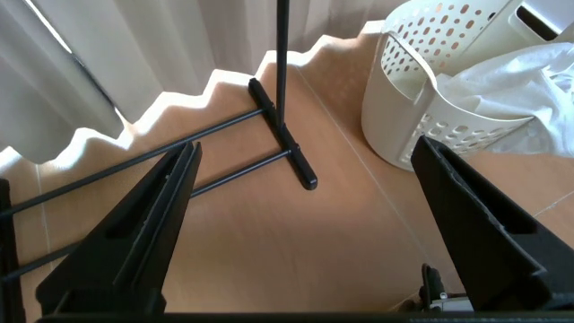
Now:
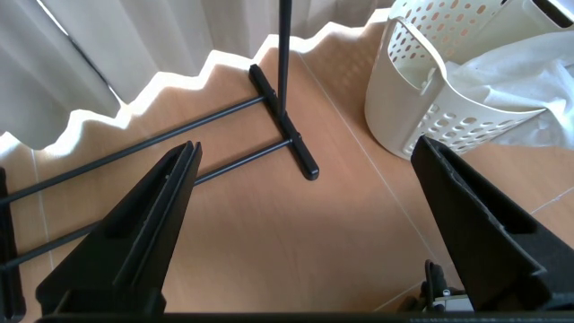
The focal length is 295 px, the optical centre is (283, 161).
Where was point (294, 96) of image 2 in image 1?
[292, 108]
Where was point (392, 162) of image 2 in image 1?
[389, 172]
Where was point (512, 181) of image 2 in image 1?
[508, 189]
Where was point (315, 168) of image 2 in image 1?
[313, 178]
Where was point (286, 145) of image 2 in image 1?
[285, 156]
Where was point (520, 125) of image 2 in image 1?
[511, 133]
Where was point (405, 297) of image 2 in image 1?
[404, 301]
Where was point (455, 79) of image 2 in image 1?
[446, 89]
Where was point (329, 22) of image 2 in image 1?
[324, 35]
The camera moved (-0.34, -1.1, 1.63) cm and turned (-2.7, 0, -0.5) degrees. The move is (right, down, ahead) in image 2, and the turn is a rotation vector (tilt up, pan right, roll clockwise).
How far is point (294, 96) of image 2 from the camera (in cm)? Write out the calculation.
Match in image 1: (292, 108)
Lens distortion: small
With the camera's turn undone = (292, 108) rotated by (2.7, 0, 0.5) degrees = (293, 94)
Shift in y = 94 - 96 = -2 px, too small to triangulate
Depth by eye ≈ 94.0 cm
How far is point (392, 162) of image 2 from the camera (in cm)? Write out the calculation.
Match in image 1: (389, 172)
Lens distortion: small
With the camera's turn undone = (389, 172) rotated by (2.7, 0, 0.5) degrees = (389, 159)
Shift in x = 389 - 392 = -3 px, too small to triangulate
Depth by eye ≈ 84.9 cm
